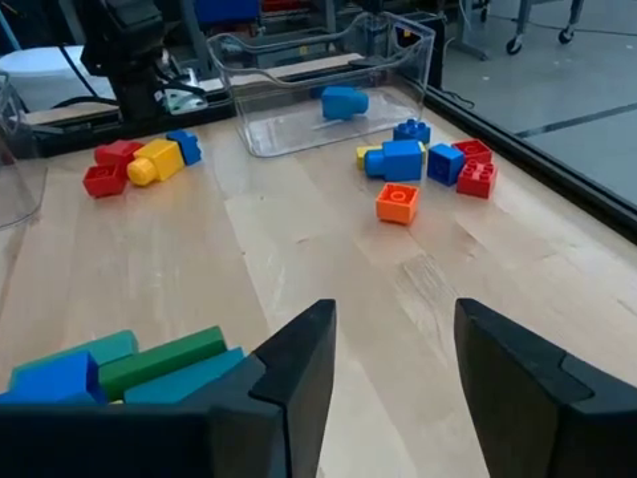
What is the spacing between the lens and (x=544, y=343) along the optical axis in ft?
0.247

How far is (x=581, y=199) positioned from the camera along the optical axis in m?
0.378

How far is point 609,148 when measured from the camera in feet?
6.892

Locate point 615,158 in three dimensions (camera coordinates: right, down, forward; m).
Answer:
(1.479, -0.402, 2.016)

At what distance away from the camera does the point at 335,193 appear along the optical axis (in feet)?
1.444

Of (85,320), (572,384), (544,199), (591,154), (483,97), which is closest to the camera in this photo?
(572,384)

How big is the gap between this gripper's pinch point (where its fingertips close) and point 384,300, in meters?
0.214

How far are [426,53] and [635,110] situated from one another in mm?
2654

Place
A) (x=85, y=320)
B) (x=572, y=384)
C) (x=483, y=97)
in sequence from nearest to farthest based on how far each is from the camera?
(x=572, y=384) → (x=85, y=320) → (x=483, y=97)

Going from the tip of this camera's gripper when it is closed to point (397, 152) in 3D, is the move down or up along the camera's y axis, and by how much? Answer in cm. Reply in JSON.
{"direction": "up", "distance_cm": 10.7}

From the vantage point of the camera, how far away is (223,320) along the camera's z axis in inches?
12.62

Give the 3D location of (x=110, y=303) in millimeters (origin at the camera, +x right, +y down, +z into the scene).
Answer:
(-161, 50, 347)

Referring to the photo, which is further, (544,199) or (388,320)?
(544,199)

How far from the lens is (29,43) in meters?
2.339

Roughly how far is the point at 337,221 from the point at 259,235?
2.87 inches

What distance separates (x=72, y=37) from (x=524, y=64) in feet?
9.853

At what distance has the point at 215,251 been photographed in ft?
1.263

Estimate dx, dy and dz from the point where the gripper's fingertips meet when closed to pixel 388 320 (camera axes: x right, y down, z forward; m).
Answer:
(0.030, 0.039, 0.195)

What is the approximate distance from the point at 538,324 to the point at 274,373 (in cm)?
27.1

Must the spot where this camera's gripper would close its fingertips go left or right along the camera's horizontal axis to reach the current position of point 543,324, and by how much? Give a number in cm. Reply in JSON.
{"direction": "right", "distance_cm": 13.5}

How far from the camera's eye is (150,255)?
0.391m

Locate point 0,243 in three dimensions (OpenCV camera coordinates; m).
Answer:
(-0.297, 0.004, 0.426)

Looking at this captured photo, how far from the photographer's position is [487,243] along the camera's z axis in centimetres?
35.5

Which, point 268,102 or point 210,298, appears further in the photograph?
point 268,102

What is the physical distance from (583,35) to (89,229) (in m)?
4.486

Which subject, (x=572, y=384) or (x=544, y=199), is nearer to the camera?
(x=572, y=384)

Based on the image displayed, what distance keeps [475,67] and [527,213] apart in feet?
10.773
